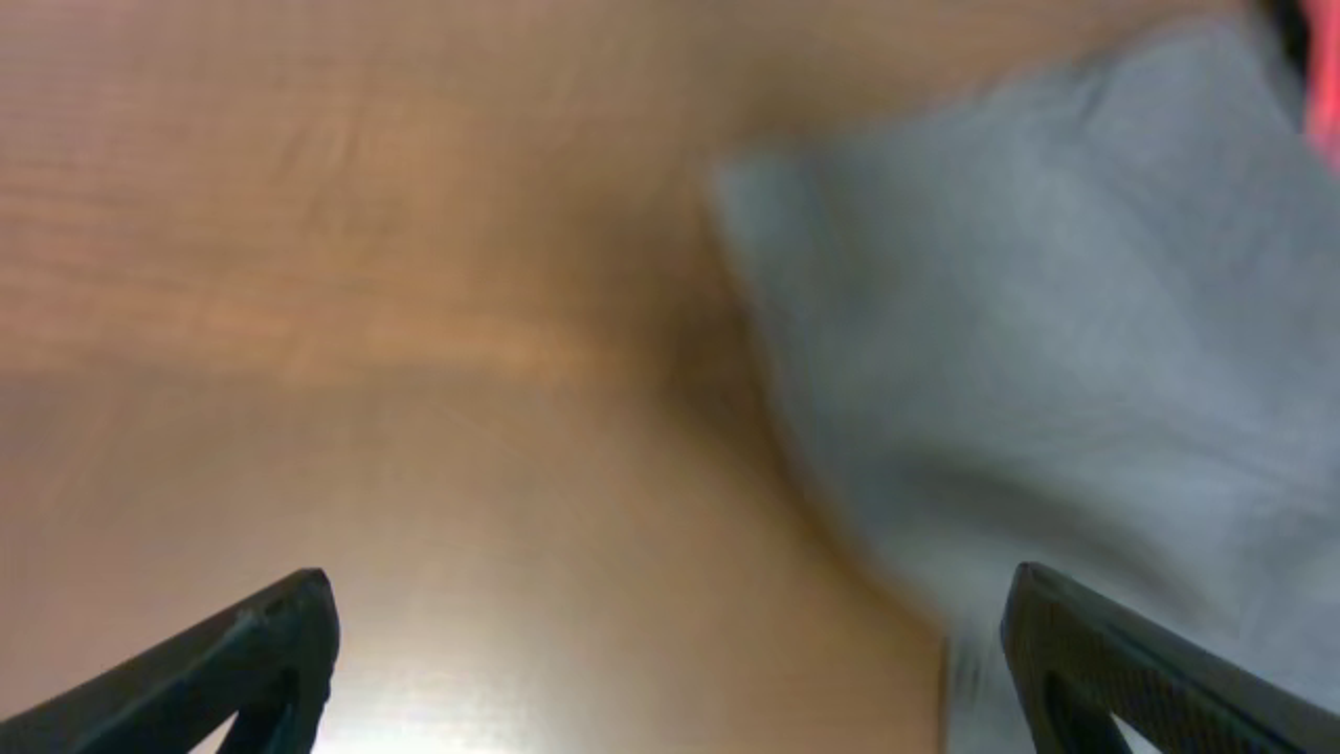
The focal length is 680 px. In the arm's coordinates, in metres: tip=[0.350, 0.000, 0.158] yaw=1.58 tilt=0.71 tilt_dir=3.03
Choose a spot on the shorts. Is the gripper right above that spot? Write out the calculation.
Shorts: at (1047, 315)
Where the gripper would land: (619, 585)
Offset right in the picture ≈ 0.185 m
Offset up in the picture ≈ 0.114 m
Picture right, in the arm's axes = (cos(yaw), sin(yaw)) = (cos(1.58), sin(1.58)) = (-0.009, 1.000)
Picture up, in the arm's axes = (-sin(yaw), cos(yaw)) = (-1.000, -0.009)
Move = offset right × picture right + offset up × picture up = 0.185 × (-0.009, 1.000) + 0.114 × (-1.000, -0.009) = (-0.116, 0.184) m
Goal = tip + move = (0.350, 0.000) + (-0.116, 0.184) = (0.234, 0.184) m
Distance to move = √((-0.116)² + 0.184²) = 0.218 m
Lined up (within 0.02 m)? 0.218 ≥ 0.02, so no
